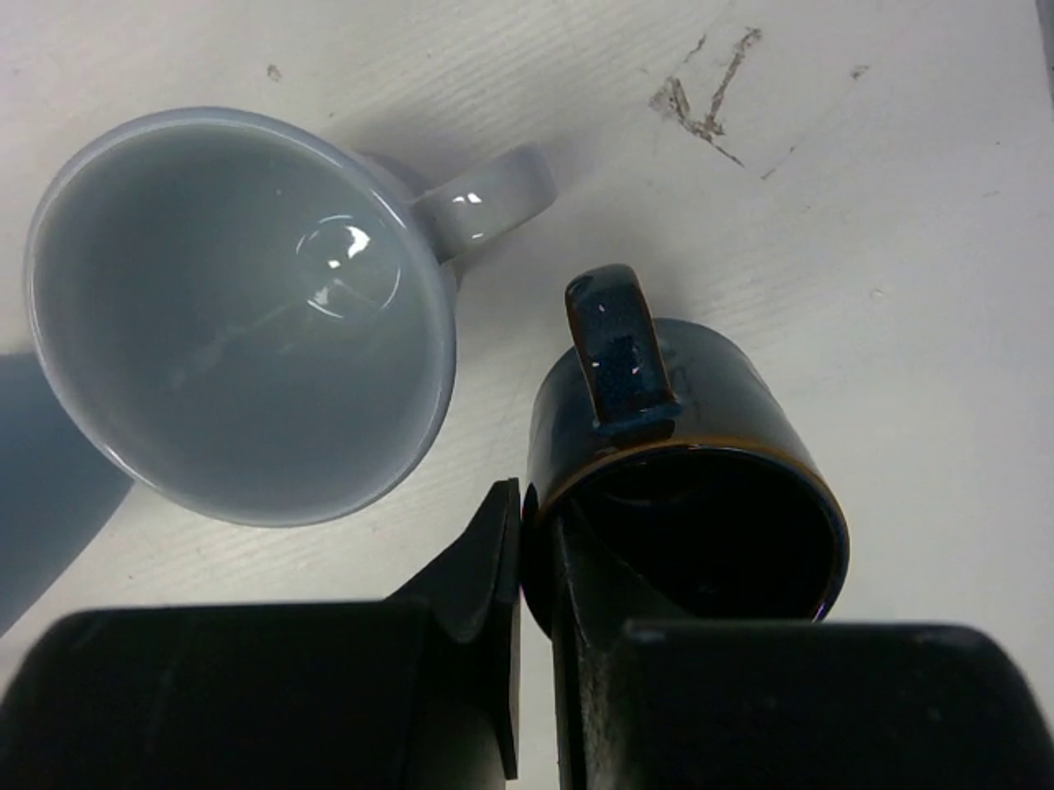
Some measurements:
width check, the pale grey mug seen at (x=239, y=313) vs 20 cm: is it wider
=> No
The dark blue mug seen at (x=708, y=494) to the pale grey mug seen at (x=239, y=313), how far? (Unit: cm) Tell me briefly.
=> About 13.3 cm apart.
